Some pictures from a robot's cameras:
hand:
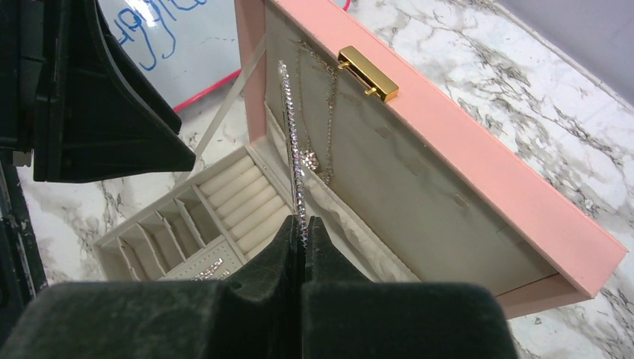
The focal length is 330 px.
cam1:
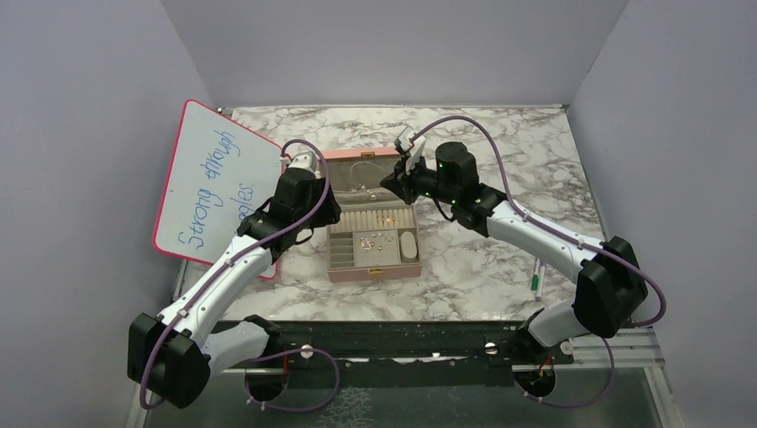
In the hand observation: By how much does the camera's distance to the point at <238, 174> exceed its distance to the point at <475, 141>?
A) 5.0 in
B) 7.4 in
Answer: B
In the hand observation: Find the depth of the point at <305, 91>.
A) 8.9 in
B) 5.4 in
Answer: A
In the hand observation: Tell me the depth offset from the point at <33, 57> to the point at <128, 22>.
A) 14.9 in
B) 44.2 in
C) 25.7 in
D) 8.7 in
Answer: D
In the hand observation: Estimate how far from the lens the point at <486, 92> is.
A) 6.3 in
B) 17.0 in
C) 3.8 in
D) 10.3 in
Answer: B
